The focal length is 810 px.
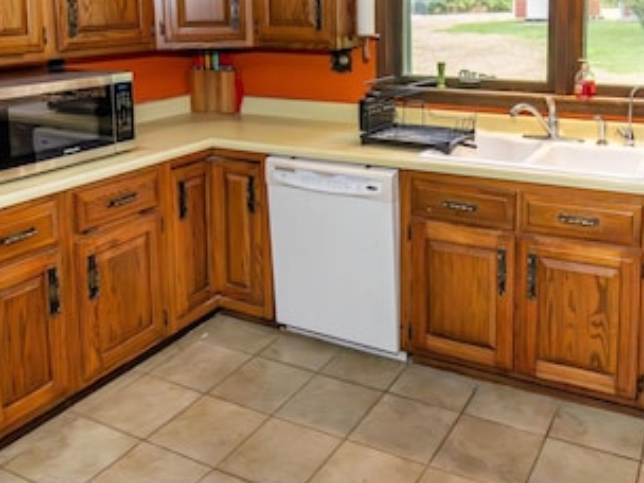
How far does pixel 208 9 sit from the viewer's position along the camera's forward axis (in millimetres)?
3802

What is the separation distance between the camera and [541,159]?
128 inches

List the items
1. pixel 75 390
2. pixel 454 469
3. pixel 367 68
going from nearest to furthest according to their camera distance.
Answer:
pixel 454 469 → pixel 75 390 → pixel 367 68

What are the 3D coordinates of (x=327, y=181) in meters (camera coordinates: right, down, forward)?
(0.03, -0.26, 3.38)

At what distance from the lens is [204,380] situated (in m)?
3.40

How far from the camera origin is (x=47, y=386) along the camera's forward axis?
121 inches

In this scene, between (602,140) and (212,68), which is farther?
(212,68)

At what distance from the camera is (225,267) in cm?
387

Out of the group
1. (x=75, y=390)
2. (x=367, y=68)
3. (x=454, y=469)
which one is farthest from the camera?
(x=367, y=68)

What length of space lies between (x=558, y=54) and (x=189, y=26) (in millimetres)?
1705

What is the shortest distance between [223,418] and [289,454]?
1.19 ft

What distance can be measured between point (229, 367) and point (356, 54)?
164 cm

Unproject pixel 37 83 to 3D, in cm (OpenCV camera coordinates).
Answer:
(-102, -57, 299)

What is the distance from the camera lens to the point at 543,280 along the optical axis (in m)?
2.99

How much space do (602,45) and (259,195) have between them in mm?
1654

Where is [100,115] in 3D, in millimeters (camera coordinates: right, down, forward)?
(-873, -506, 3278)

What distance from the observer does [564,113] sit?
345 centimetres

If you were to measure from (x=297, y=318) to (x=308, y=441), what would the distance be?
0.85 metres

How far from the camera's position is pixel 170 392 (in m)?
3.31

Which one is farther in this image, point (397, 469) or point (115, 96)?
point (115, 96)

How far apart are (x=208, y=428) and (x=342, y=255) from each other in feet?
2.94

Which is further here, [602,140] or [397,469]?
[602,140]

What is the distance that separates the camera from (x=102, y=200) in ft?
10.5
